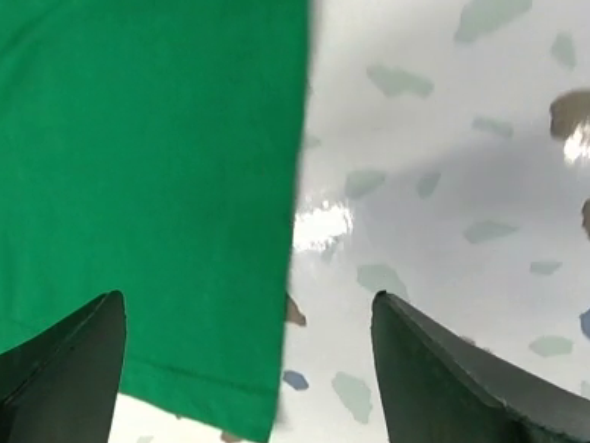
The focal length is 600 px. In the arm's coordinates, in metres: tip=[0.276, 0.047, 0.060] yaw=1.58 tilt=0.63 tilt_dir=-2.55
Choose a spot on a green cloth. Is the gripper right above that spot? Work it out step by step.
Green cloth: pixel (46, 58)
Going straight down, the gripper lands at: (307, 239)
Gap right in the picture ≈ -0.091 m
Gap up in the picture ≈ 0.054 m
Picture right, in the arm's axes = (cos(yaw), sin(yaw)) = (cos(1.58), sin(1.58)) = (-0.009, 1.000)
Picture up, in the arm's axes = (-sin(yaw), cos(yaw)) = (-1.000, -0.009)
Move = gap right · picture right + gap up · picture up = -0.091 · (-0.009, 1.000) + 0.054 · (-1.000, -0.009) = (-0.053, -0.091) m
Target = tip + move = (0.276, 0.047) + (-0.053, -0.091) = (0.223, -0.044) m
Distance to move = √((-0.053)² + (-0.091)²) = 0.105 m
Lined up (within 0.02 m)? 0.105 ≥ 0.02, so no
